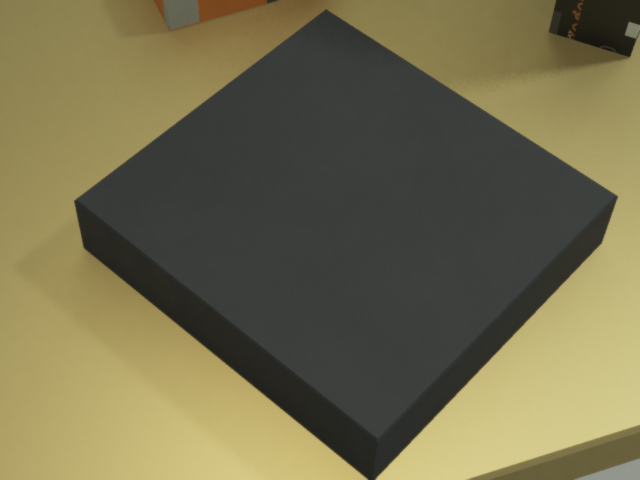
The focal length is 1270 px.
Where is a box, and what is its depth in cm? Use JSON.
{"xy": [346, 235], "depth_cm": 48.8}
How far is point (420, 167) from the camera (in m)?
0.51
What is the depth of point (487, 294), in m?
0.47
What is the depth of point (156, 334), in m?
0.50
